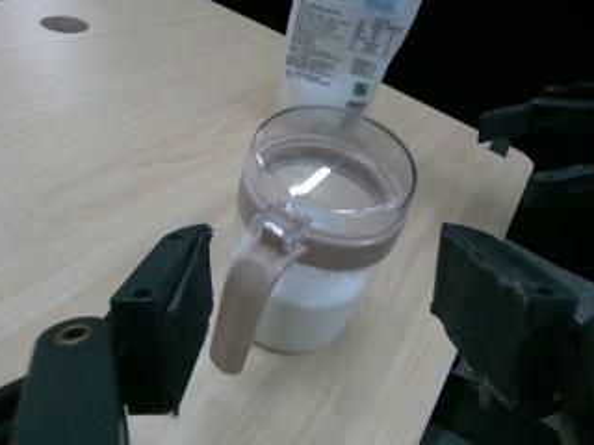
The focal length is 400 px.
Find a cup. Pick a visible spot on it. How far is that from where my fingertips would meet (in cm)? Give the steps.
Where the fingertips would meet: at (327, 249), depth ≈ 11.4 cm
Cup: at (318, 156), depth ≈ 21.0 cm
Ahead = object depth - fingertip depth = 21.0 - 11.4 = 9.6 cm
Right of the fingertips ≈ 0.3 cm
Down from the fingertips ≈ -4.2 cm
Total distance = sqrt(ahead^2 + right^2 + down^2) = sqrt(9.6^2 + 0.3^2 + (-4.2)^2) = 10.5 cm
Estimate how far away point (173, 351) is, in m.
0.07
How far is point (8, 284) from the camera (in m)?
0.22
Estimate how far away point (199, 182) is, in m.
0.31
